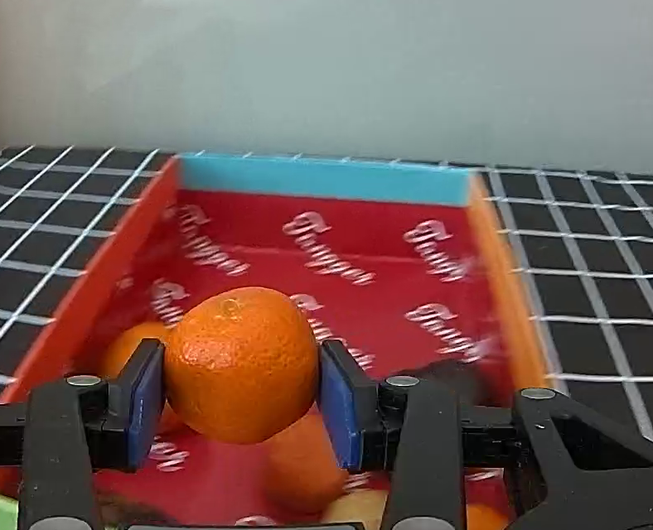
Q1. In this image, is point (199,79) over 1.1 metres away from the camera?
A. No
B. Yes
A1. A. No

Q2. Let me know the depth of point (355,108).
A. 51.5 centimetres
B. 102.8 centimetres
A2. A. 51.5 centimetres

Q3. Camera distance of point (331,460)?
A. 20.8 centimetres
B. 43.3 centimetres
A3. A. 20.8 centimetres

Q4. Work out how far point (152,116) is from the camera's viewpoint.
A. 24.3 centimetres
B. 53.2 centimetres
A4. B. 53.2 centimetres

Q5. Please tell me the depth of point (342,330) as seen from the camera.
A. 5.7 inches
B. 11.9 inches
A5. B. 11.9 inches

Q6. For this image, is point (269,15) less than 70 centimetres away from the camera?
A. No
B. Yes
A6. B. Yes

